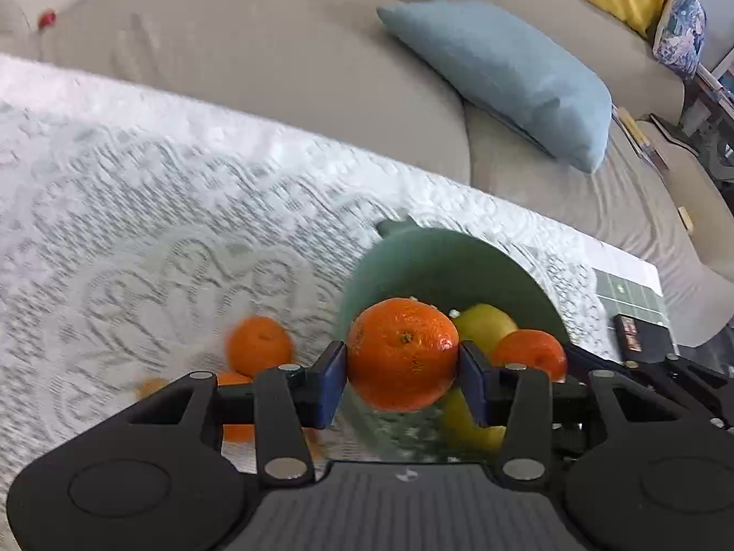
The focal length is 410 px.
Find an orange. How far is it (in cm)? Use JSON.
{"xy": [402, 346], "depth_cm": 13.6}
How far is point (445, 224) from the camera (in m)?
0.447
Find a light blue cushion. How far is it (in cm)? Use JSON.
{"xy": [501, 64], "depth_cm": 59.1}
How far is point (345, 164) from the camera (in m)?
0.431
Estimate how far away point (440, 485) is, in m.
0.057
